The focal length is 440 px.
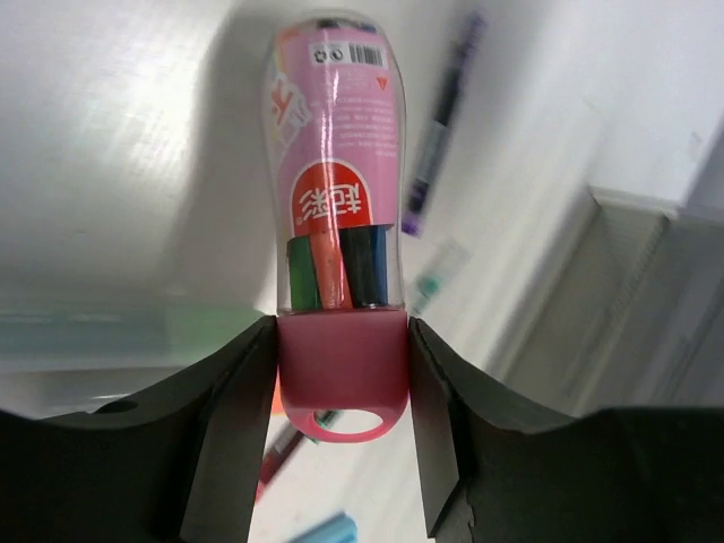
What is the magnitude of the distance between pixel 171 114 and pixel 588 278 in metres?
0.32

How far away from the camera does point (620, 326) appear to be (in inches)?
12.63

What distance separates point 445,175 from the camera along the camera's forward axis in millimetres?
246

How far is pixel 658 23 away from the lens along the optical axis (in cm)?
34.9

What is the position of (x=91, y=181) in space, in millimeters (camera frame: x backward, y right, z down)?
(-140, -87, -31)

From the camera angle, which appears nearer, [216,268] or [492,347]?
[216,268]

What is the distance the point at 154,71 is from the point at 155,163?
29 mm

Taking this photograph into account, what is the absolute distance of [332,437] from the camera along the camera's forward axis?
0.14 m

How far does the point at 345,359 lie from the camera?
133 millimetres

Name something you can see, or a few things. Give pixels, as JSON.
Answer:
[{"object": "chunky pink-and-clear tube", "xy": [336, 170]}]

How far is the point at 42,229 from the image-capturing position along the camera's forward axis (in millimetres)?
136

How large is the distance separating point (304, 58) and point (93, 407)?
143 millimetres

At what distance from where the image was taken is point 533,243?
0.33 m

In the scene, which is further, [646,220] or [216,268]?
[646,220]

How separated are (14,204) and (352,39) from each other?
111 millimetres

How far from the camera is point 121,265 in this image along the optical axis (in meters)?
0.15

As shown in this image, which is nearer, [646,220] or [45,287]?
[45,287]

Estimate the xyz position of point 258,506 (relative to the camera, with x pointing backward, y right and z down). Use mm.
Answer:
(-237, -56, 123)
